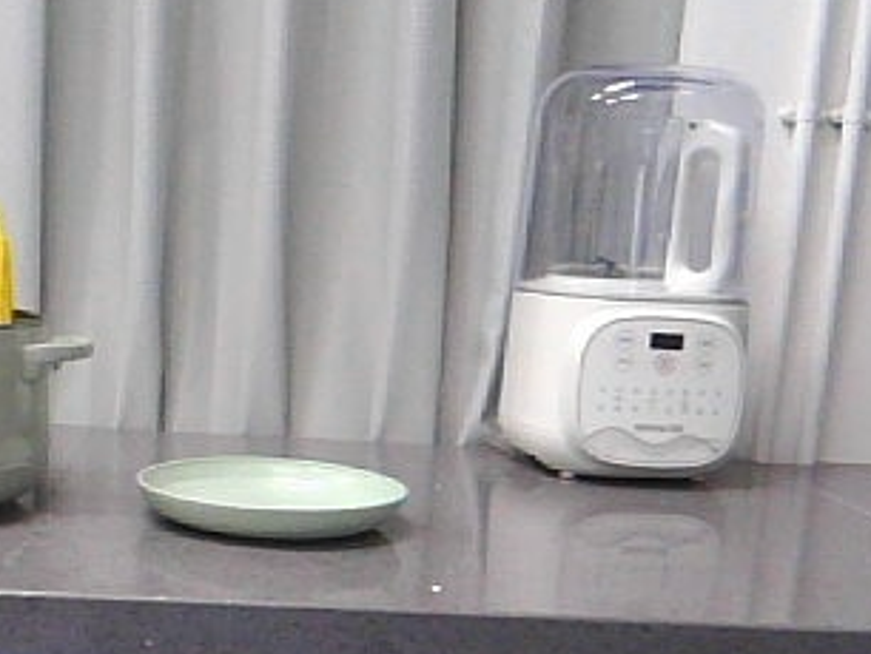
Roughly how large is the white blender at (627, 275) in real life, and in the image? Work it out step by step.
Physical span ≈ 35.8 cm
Edges: (615, 476), (641, 70)
Span in pixels = √((641 - 615)² + (476 - 70)²) = 407 px
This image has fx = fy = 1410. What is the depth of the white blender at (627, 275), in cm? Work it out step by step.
Distance from the camera = focal length × physical span / span in pixels = 1410 × 35.8 / 407 = 124.0 cm
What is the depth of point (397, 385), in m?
1.43
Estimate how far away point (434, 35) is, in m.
1.35
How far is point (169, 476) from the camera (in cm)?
106.4
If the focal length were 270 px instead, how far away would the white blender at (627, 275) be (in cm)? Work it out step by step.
Distance from the camera = focal length × physical span / span in pixels = 270 × 35.8 / 407 = 23.7 cm
